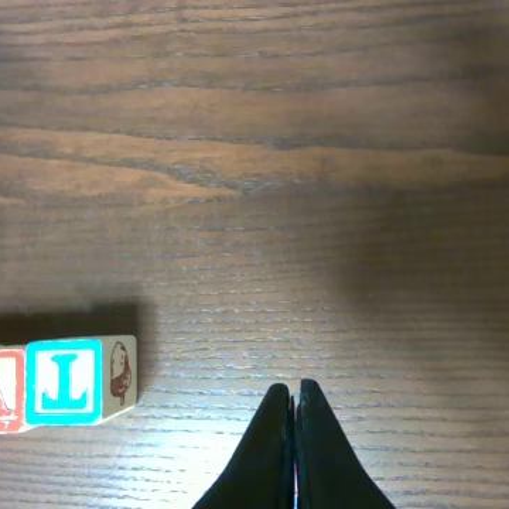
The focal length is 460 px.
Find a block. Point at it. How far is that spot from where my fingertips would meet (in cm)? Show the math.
Where the fingertips would meet: at (284, 421), depth ≈ 9.5 cm
Block: at (81, 368), depth ≈ 16.4 cm
Ahead = object depth - fingertip depth = 16.4 - 9.5 = 6.9 cm
Right of the fingertips ≈ -7.3 cm
Down from the fingertips ≈ 0.7 cm
Straight-line distance = sqrt(ahead^2 + right^2 + down^2) = sqrt(6.9^2 + (-7.3)^2 + 0.7^2) = 10.1 cm
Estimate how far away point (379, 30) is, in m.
0.201
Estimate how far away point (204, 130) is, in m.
0.203
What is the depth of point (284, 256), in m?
0.192
